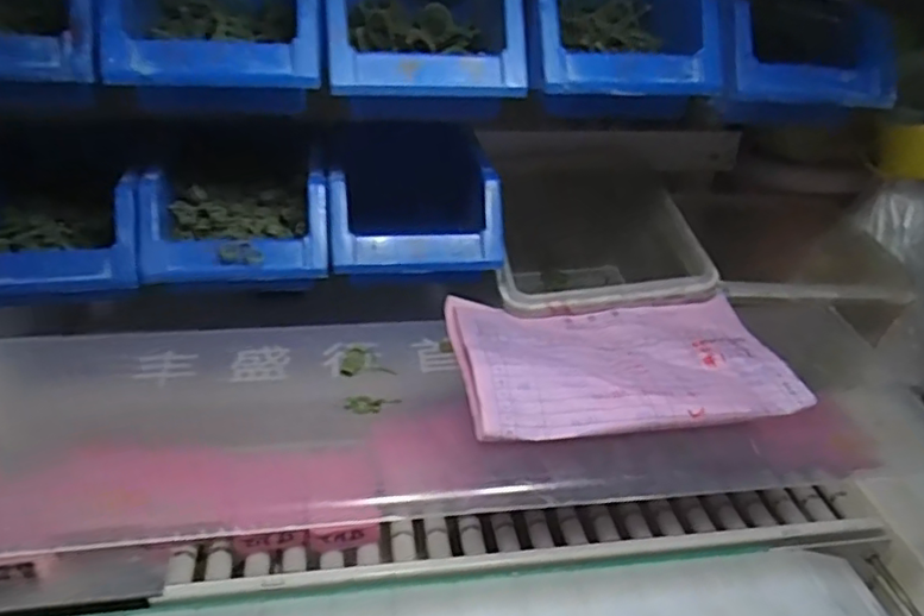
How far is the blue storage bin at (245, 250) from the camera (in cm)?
52.7
